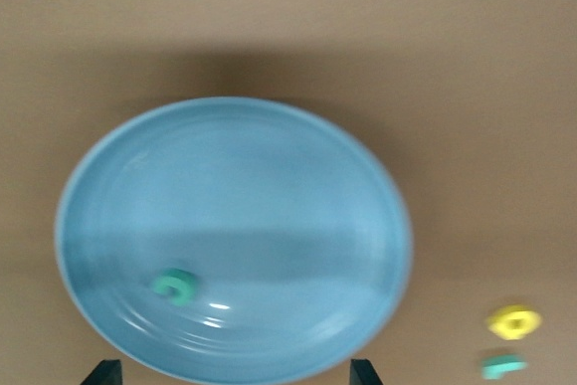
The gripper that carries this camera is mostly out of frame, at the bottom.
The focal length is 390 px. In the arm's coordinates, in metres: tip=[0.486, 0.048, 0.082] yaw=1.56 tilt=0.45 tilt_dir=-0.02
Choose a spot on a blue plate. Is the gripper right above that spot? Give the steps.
Blue plate: at (239, 177)
Where the gripper would land: (245, 249)
Error right in the image ~ -0.002 m
Error up in the image ~ 0.048 m
Image right, in the arm's axes = (cos(yaw), sin(yaw)) = (cos(1.56), sin(1.56)) = (0.011, 1.000)
Image up, in the arm's axes = (-sin(yaw), cos(yaw)) = (-1.000, 0.011)
Move = error right * image right + error up * image up = -0.002 * (0.011, 1.000) + 0.048 * (-1.000, 0.011) = (-0.048, -0.001) m
Target = tip + move = (0.486, 0.048) + (-0.048, -0.001) = (0.438, 0.047) m
Distance to move = sqrt((-0.048)**2 + (-0.001)**2) = 0.048 m
Lined up (within 0.02 m)? 0.048 >= 0.02, so no
